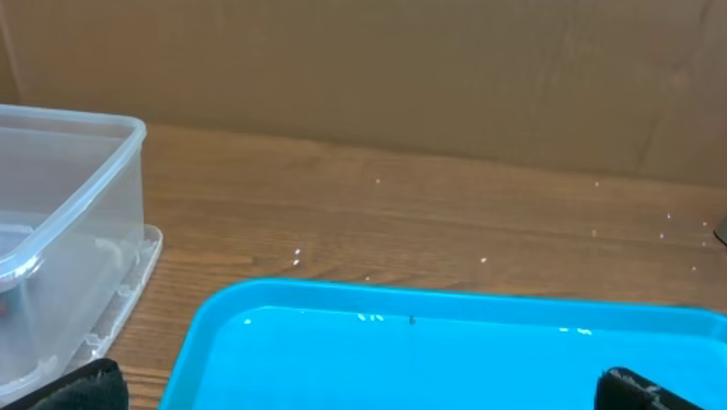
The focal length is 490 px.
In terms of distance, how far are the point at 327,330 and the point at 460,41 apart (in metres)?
0.374

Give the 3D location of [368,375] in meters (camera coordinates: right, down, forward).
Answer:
(0.003, 0.106, 0.303)

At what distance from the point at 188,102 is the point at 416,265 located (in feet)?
1.221

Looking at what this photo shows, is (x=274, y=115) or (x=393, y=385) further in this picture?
(x=274, y=115)

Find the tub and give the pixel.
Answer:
(58,212)

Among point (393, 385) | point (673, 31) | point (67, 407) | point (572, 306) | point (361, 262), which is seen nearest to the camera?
point (67, 407)

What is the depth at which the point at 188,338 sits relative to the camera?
292 millimetres

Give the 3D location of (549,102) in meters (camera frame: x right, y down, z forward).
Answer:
(0.221, -0.122, 0.585)

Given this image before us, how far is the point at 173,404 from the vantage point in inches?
10.03

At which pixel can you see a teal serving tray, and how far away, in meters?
(484, 378), 0.310 meters

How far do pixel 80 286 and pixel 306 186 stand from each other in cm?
26.4

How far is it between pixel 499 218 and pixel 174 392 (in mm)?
346

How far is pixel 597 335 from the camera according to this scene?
35.7 centimetres

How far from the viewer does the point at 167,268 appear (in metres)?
0.376

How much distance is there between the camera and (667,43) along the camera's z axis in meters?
0.546

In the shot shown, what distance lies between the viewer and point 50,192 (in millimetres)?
386

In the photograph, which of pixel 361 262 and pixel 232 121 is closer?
pixel 361 262

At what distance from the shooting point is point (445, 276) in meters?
0.404

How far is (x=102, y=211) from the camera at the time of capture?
285 millimetres
